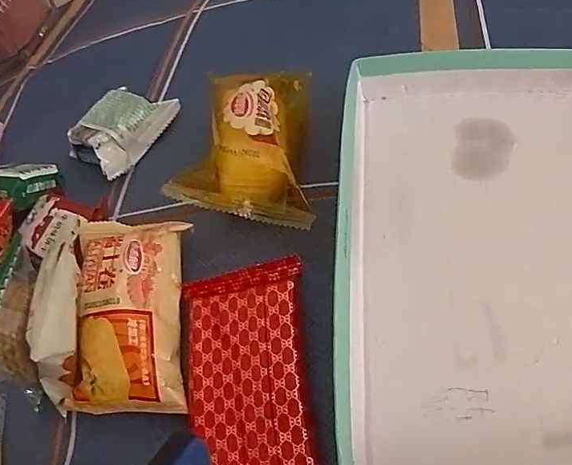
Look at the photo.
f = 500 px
Give the depth of the point at 354,432 relative to the camera. -> That's 0.181 meters.
Does the point at 19,374 lie farther from the camera than the point at 275,59? Return a boolean. -> False
The point at 353,67 or the point at 119,356, which one's closer? -> The point at 119,356.
How much distance separates the camera from the point at 309,387? -> It's about 0.205 meters away.
How far does the camera sit from the point at 277,133? -> Depth: 0.246 meters.
Give me the direct distance from the point at 354,432 to the point at 309,387. -> Around 0.031 meters.
